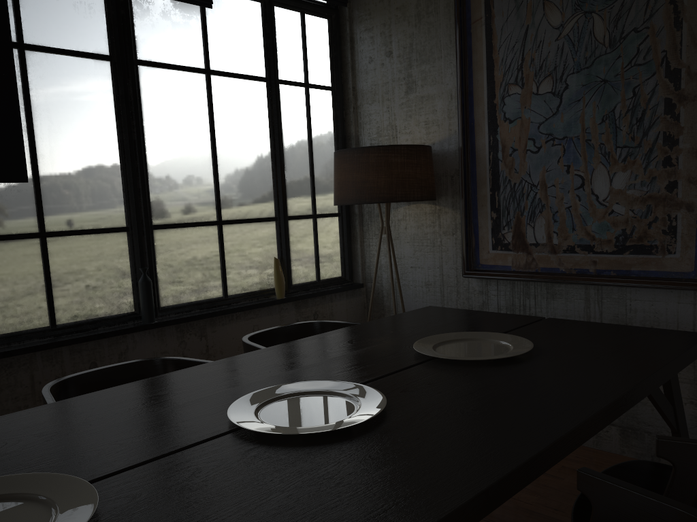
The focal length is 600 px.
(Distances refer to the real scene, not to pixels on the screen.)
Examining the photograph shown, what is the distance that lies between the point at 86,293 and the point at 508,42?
10.2 ft

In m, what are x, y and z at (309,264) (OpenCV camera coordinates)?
(-0.32, -0.13, 4.90)

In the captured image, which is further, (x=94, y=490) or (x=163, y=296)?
(x=163, y=296)

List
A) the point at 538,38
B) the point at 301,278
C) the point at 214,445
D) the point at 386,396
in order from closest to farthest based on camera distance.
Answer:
the point at 214,445 < the point at 386,396 < the point at 538,38 < the point at 301,278

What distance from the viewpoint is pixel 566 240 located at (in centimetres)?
386

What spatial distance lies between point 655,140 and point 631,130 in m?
0.15

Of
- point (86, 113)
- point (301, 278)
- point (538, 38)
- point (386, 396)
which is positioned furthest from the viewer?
point (301, 278)

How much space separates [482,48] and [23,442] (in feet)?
11.8

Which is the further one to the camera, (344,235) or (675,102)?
(344,235)

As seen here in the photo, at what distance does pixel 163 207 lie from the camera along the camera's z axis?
396cm

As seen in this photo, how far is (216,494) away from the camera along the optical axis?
1.45m

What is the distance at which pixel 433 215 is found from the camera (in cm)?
463

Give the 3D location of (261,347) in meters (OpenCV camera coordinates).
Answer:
(-0.44, 0.34, 3.03)

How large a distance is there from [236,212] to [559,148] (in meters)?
2.24

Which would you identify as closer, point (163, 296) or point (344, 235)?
point (163, 296)

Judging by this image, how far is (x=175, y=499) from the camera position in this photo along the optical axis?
1435mm

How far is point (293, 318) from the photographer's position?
467 centimetres

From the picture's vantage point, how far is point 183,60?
4009 millimetres

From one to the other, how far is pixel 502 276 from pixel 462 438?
8.47ft

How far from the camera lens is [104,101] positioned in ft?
12.0

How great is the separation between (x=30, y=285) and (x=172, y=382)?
4.93 feet

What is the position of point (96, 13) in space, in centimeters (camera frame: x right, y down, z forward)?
(-150, -159, 359)

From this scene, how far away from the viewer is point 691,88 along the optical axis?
3263 millimetres
